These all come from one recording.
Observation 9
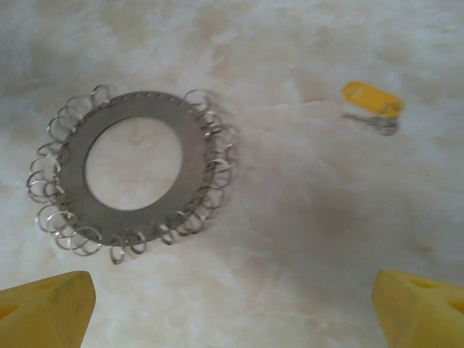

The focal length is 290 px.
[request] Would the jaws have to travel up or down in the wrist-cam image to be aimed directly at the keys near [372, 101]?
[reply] Up, in its own frame.
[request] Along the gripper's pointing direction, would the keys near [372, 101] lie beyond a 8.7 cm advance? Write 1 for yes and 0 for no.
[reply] 1
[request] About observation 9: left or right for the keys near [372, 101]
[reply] My answer: right.
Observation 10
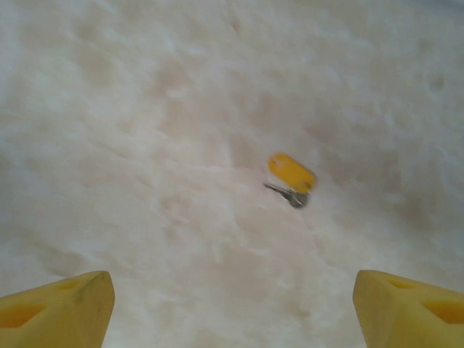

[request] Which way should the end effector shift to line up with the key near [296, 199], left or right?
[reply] Easy: right.
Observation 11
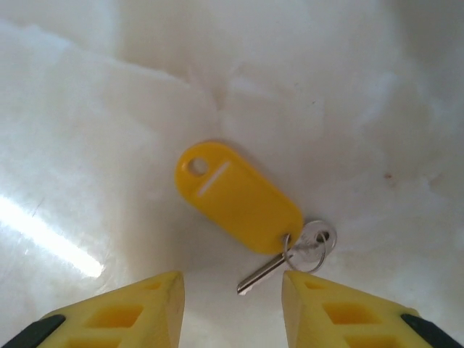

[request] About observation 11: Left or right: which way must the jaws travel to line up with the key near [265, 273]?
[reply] Right.
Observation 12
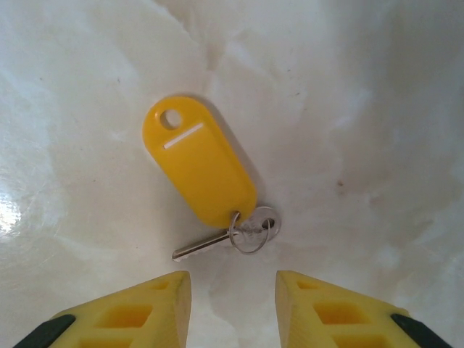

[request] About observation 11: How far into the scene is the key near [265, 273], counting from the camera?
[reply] Roughly 10.6 cm.
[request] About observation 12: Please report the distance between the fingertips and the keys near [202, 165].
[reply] Around 4.0 cm to the keys near [202, 165].
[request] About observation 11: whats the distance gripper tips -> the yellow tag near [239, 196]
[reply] Approximately 2.9 cm.
